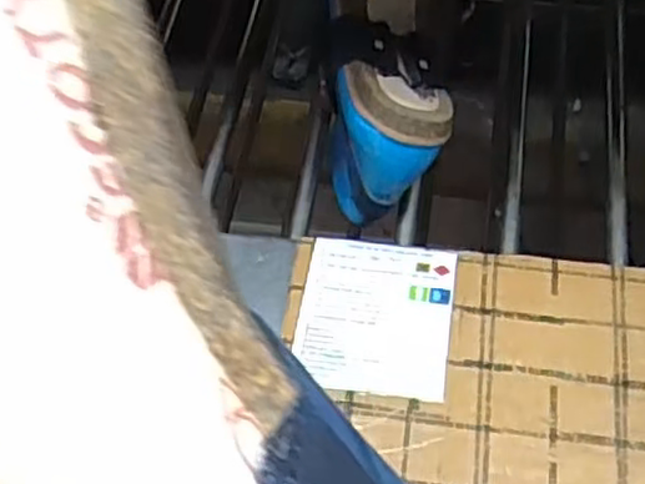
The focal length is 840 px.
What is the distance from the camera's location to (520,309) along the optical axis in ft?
1.392

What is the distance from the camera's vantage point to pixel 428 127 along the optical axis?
46.5 cm

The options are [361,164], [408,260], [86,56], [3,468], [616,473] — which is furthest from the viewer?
[361,164]

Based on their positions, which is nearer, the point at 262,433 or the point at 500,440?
the point at 262,433

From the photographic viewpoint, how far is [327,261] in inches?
17.51

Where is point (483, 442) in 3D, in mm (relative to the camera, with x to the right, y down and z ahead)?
(75, 93, 386)

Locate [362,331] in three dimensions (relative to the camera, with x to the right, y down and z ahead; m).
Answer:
(0.020, 0.045, 0.420)

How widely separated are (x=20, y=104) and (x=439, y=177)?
2.520ft

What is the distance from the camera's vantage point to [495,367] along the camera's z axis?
40.6 cm

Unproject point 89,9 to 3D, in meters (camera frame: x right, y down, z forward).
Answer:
(-0.027, -0.027, 0.101)

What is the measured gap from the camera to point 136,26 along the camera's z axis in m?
0.105

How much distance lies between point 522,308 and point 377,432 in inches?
3.92

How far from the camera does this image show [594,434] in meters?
0.385

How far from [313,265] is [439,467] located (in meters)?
0.125

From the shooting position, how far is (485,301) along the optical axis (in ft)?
1.401

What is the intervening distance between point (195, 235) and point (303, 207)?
42.8 cm

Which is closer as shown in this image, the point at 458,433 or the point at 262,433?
the point at 262,433

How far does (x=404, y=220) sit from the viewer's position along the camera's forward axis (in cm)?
51.6

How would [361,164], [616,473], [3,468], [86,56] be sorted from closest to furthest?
[3,468] < [86,56] < [616,473] < [361,164]

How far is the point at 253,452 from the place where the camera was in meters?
0.097

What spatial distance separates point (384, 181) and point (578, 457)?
18.7 centimetres

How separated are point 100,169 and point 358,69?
40.7cm

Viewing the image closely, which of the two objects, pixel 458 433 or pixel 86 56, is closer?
pixel 86 56
